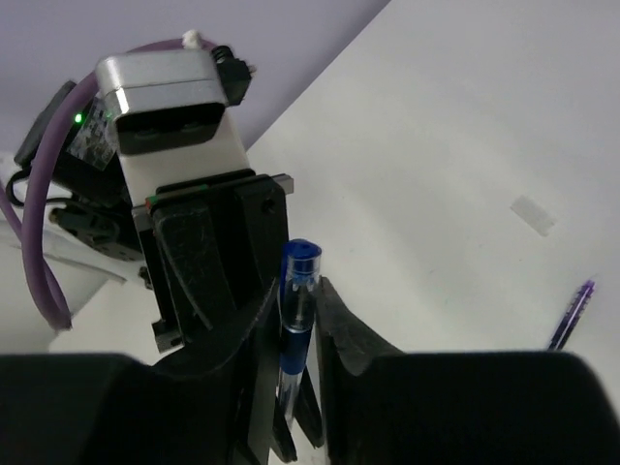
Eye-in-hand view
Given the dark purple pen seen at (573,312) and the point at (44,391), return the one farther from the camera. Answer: The dark purple pen seen at (573,312).
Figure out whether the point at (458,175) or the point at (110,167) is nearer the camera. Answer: The point at (110,167).
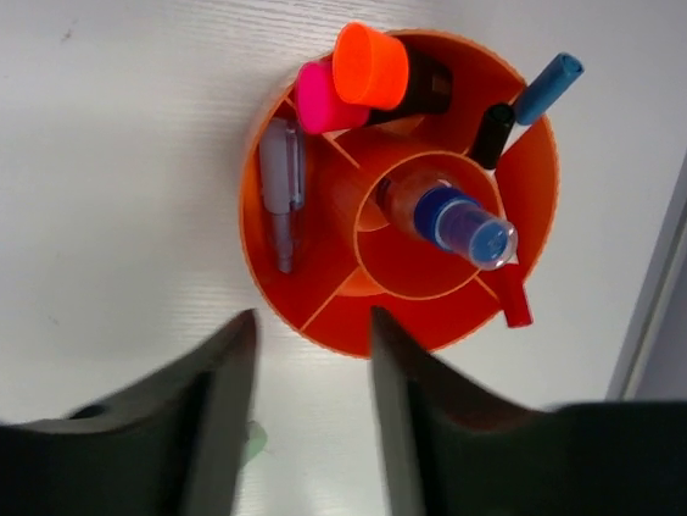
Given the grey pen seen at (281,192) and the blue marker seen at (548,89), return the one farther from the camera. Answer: The grey pen.
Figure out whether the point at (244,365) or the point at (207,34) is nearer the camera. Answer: The point at (244,365).
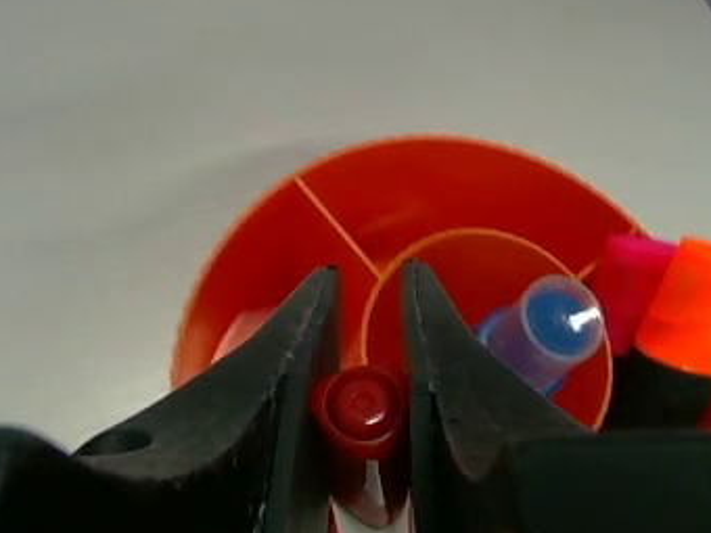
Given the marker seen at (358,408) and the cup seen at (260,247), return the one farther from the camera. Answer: The cup.
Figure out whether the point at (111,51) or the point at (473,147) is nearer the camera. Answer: The point at (473,147).
